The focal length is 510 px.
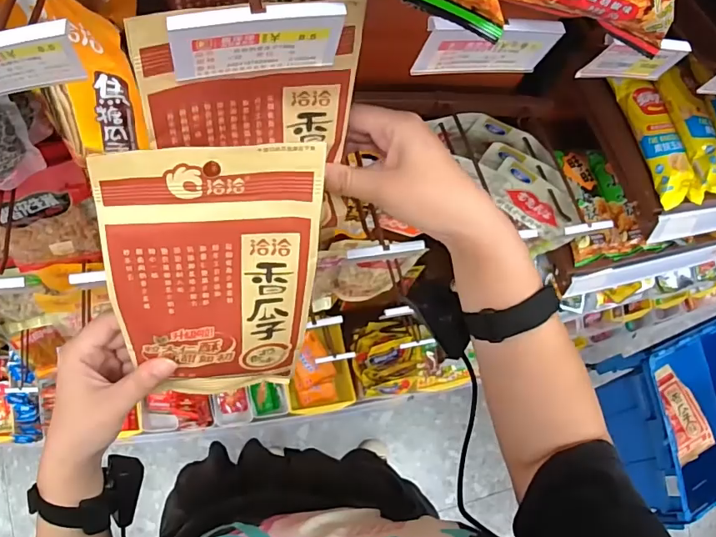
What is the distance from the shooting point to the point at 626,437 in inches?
38.47

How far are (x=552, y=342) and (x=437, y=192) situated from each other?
147mm

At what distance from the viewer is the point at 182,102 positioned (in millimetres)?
267

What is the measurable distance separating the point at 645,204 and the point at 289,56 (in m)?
0.499

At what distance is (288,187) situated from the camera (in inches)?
11.01

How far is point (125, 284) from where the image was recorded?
11.26 inches

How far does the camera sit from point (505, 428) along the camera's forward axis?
392 millimetres

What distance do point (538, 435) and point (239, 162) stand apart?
30.0 centimetres

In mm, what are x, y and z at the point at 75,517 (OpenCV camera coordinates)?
(-229, 213, 340)

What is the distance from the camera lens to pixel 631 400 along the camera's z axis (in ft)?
3.222

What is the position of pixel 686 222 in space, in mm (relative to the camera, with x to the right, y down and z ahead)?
(420, -49, 553)

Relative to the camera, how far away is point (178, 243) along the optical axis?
0.924ft

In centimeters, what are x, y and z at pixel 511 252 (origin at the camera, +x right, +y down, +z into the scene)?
(10.8, -1.0, 34.9)

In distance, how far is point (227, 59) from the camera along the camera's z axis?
0.222 metres

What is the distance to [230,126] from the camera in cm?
29.3
